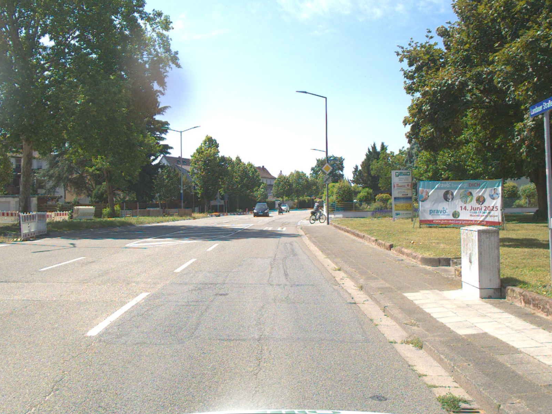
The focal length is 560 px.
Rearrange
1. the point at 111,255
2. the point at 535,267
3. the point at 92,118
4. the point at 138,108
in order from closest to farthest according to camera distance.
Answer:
the point at 535,267, the point at 111,255, the point at 92,118, the point at 138,108

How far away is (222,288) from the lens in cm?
1001

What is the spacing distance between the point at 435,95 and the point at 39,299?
10533mm

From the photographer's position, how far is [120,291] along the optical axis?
9601 millimetres

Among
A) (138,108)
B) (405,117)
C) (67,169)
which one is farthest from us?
(67,169)

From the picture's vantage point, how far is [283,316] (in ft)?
25.0

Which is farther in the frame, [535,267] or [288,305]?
[535,267]

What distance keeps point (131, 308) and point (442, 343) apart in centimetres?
444

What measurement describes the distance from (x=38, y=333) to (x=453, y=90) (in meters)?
11.2

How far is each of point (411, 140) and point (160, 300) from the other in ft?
38.7

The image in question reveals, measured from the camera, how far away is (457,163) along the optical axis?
30.8 metres

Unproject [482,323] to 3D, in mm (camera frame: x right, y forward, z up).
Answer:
(2493, 6774, -1334)

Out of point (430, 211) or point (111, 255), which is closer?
point (111, 255)

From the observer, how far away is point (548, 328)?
6268 millimetres

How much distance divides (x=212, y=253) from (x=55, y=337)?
1093 cm

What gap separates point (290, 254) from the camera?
1728 cm

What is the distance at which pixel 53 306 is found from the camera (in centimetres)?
826

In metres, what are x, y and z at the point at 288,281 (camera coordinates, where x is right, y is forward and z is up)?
(0.24, 11.05, -1.40)

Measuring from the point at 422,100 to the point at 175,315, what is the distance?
10080mm

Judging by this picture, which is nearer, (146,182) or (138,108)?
(138,108)

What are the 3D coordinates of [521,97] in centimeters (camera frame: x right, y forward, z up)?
(532, 1214, 226)

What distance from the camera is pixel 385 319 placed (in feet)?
25.0

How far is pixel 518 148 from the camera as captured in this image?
1412cm
